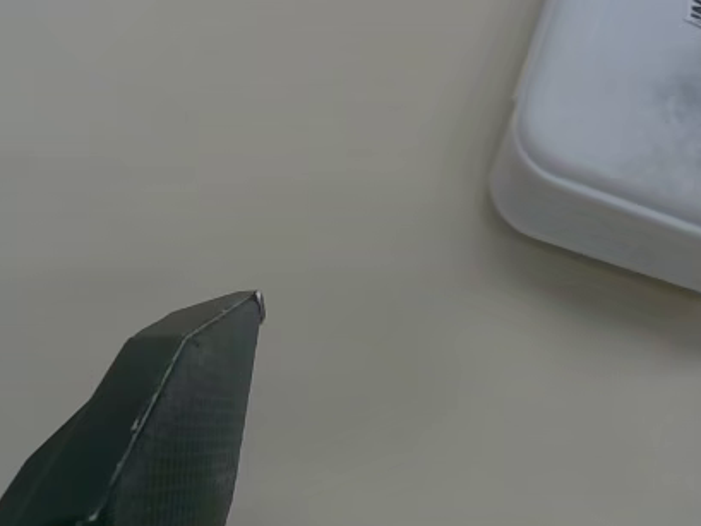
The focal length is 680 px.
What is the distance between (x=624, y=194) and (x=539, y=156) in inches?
0.79

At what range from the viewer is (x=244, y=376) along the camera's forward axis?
93mm

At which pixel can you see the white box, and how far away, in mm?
[676,72], 155 mm

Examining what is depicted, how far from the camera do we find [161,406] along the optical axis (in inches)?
2.64

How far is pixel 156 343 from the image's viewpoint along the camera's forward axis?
7.5 centimetres

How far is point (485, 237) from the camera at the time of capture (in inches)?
6.49

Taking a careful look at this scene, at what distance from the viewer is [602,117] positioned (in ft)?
0.482

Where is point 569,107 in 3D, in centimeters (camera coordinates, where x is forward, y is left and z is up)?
(14.8, -4.9, 3.5)

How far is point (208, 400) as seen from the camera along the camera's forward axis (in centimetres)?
7.8

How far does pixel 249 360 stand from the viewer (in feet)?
0.315

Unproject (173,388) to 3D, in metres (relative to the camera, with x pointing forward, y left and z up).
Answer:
(0.070, 0.018, -0.013)

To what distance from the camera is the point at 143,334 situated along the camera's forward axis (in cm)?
7.7
